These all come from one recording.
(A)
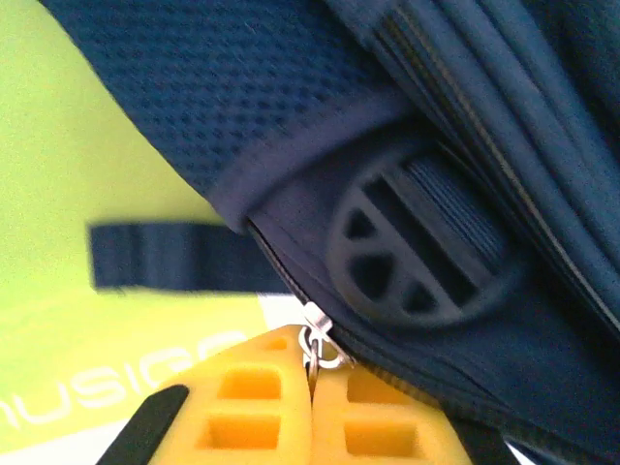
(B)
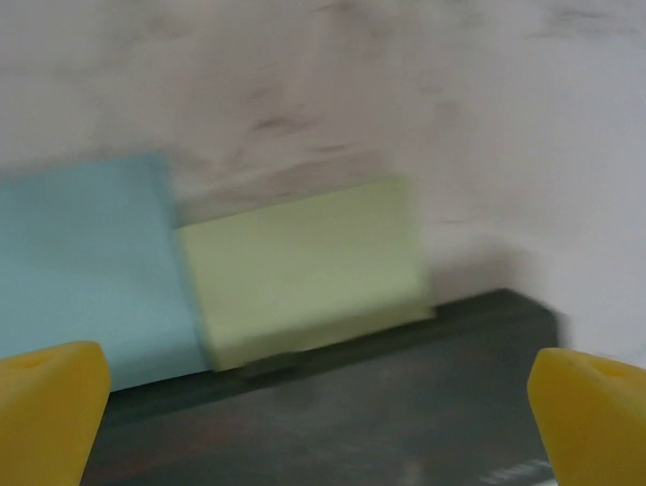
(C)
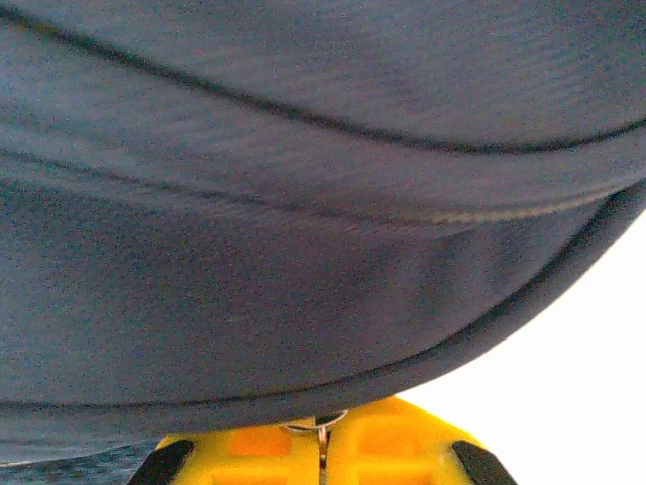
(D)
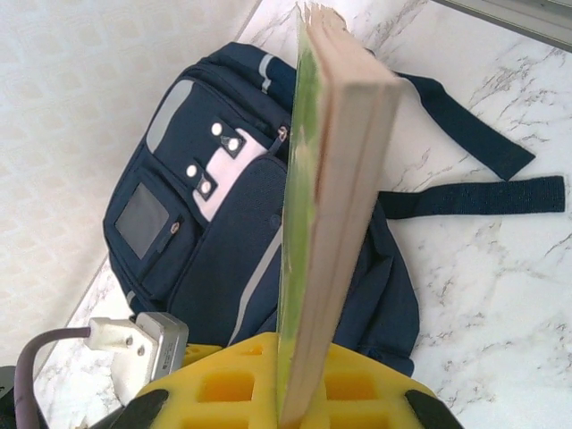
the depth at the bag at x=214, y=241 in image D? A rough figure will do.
The z-distance from the camera to the bag at x=214, y=241 in image D is 367 mm.
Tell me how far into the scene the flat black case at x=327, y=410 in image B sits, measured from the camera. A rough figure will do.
The flat black case at x=327, y=410 in image B sits 135 mm from the camera.
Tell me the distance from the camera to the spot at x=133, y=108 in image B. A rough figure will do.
The spot at x=133, y=108 in image B lies at roughly 129 mm from the camera.
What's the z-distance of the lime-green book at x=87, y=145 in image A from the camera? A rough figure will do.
The lime-green book at x=87, y=145 in image A is at a depth of 134 mm.
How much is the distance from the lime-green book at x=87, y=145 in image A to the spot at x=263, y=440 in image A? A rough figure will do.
Taking depth into account, the lime-green book at x=87, y=145 in image A and the spot at x=263, y=440 in image A are 122 mm apart.
